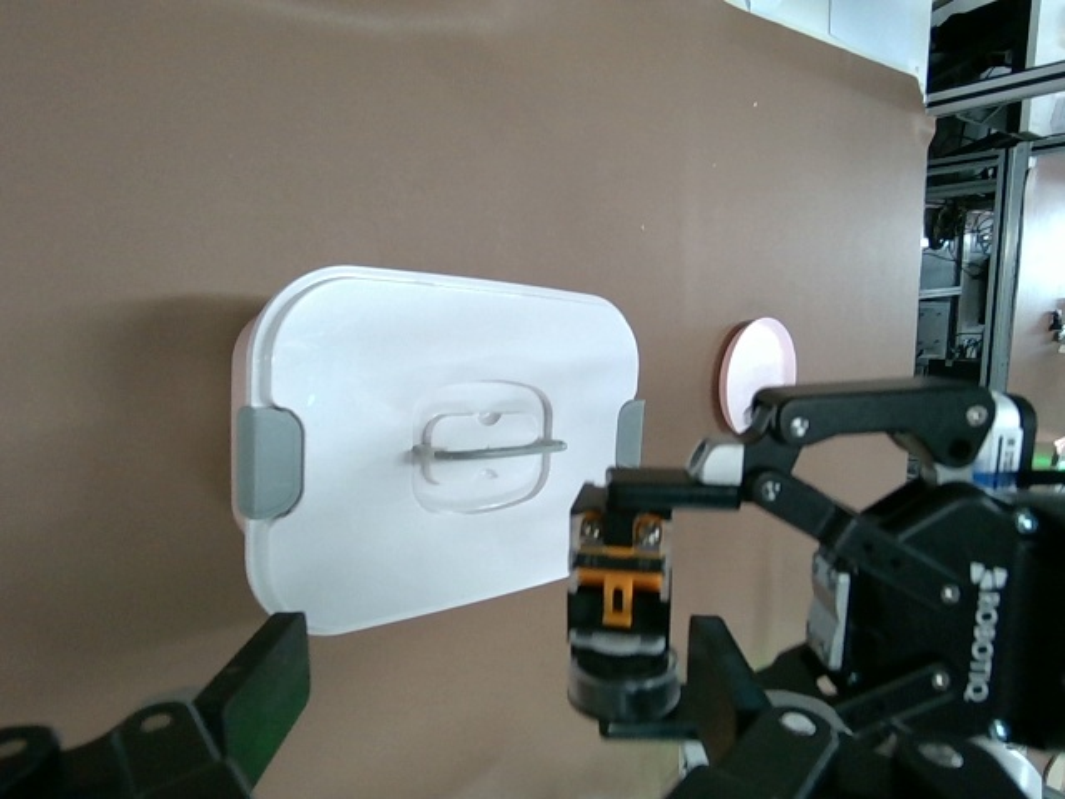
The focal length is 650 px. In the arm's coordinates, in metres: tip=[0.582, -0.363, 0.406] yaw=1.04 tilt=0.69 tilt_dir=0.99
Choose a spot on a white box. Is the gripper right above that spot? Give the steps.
White box: pixel (383, 401)
Where the gripper would land: (173, 445)
Error right in the picture ≈ 0.097 m
Error up in the picture ≈ 0.036 m
Picture right, in the arm's axes = (cos(yaw), sin(yaw)) = (cos(1.04), sin(1.04)) = (0.506, 0.862)
Picture up, in the arm's axes = (-sin(yaw), cos(yaw)) = (-0.862, 0.506)
Move = error right * picture right + error up * picture up = 0.097 * (0.506, 0.862) + 0.036 * (-0.862, 0.506) = (0.018, 0.102) m
New position = tip + move = (0.582, -0.363) + (0.018, 0.102) = (0.600, -0.261) m
Distance to move = sqrt(0.018^2 + 0.102^2) = 0.104 m
Lined up (within 0.02 m)? 0.104 >= 0.02, so no
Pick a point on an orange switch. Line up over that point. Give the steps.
Orange switch: pixel (623, 610)
Where the gripper would land: (173, 445)
Error right in the picture ≈ 0.033 m
Error up in the picture ≈ 0.004 m
Picture right, in the arm's axes = (cos(yaw), sin(yaw)) = (cos(1.04), sin(1.04)) = (0.506, 0.862)
Picture up, in the arm's axes = (-sin(yaw), cos(yaw)) = (-0.862, 0.506)
Move = error right * picture right + error up * picture up = 0.033 * (0.506, 0.862) + 0.004 * (-0.862, 0.506) = (0.013, 0.030) m
New position = tip + move = (0.582, -0.363) + (0.013, 0.030) = (0.595, -0.333) m
Distance to move = sqrt(0.013^2 + 0.030^2) = 0.033 m
Lined up already (within 0.02 m)? 0.033 >= 0.02, so no
